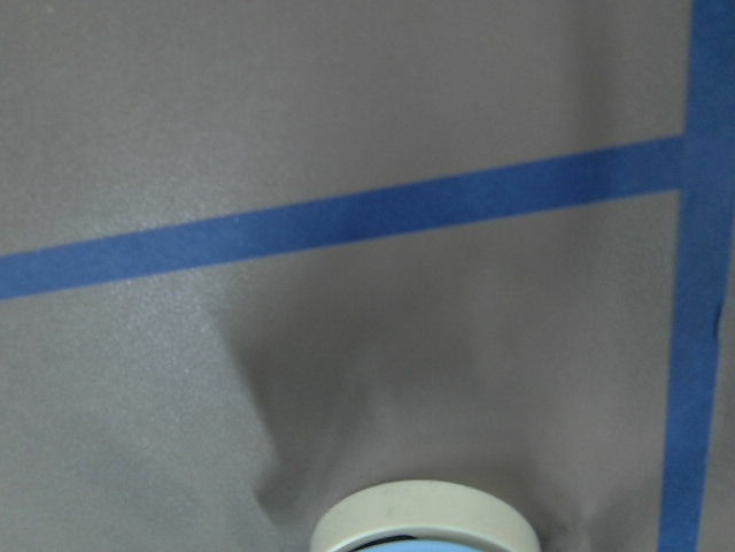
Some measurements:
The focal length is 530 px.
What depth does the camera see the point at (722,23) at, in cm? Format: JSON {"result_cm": 9.3}
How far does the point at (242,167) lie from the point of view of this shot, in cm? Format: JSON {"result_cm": 11.2}
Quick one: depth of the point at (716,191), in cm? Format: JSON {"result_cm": 10.7}
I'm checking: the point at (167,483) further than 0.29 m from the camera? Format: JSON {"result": false}
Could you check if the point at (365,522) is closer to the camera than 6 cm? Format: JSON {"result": false}
